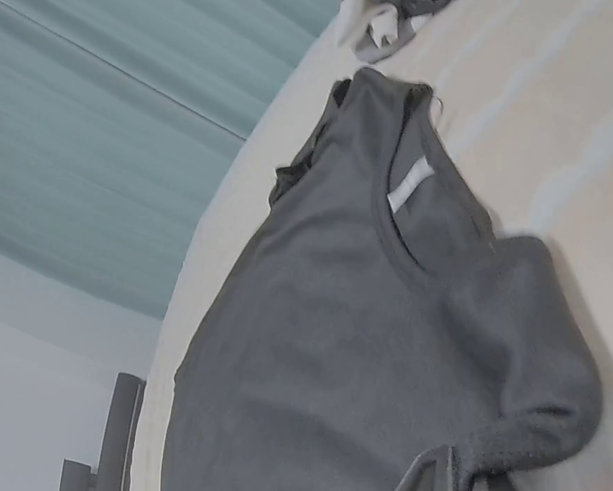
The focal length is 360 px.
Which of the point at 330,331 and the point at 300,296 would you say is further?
the point at 300,296

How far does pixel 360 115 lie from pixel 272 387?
21.7 cm

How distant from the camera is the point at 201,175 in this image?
1.973 m

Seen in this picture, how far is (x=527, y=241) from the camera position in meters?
0.100

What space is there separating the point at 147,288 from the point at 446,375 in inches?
106.49

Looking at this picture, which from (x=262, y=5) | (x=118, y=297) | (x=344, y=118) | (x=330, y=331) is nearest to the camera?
(x=330, y=331)

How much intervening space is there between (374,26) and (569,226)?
33.2 cm

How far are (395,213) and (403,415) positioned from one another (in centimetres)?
10.6

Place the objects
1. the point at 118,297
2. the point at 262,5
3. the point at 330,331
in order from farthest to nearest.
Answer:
1. the point at 118,297
2. the point at 262,5
3. the point at 330,331

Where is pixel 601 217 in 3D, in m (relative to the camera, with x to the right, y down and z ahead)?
(0.090, -0.010, 0.088)

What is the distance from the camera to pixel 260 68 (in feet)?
5.275

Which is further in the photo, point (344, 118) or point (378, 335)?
point (344, 118)

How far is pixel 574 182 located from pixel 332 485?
16.3 centimetres

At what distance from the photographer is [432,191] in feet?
0.561

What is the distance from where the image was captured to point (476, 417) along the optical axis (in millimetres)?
95

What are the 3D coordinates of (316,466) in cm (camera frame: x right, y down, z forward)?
(-0.2, 10.6, 16.3)

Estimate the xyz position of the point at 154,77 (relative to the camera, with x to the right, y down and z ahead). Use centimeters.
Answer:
(-73.2, -74.3, 164.2)

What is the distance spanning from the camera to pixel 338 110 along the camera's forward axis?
36.1cm

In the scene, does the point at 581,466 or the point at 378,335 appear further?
the point at 378,335

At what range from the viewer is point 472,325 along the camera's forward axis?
0.105 metres

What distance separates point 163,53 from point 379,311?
70.52 inches

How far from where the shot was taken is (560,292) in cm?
8.8

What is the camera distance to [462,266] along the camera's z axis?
0.121 m
